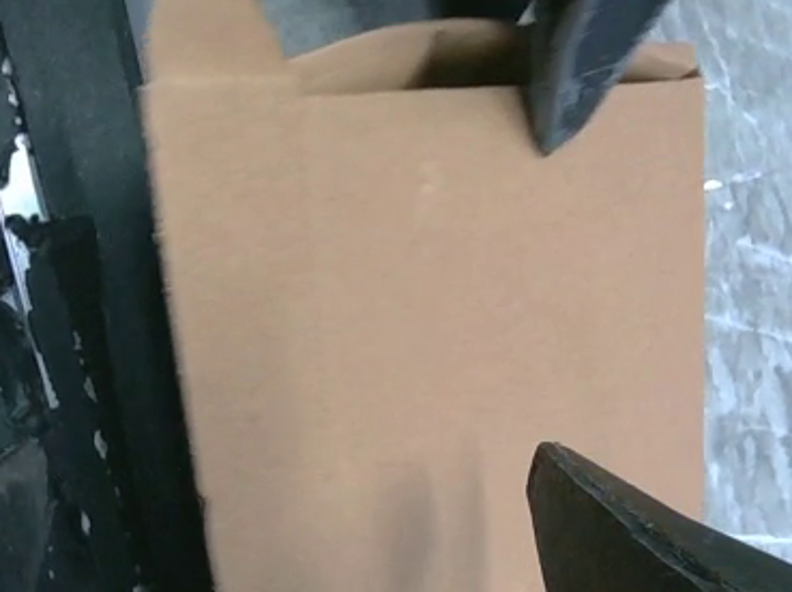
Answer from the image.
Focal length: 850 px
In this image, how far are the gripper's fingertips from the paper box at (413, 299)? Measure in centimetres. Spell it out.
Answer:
four centimetres
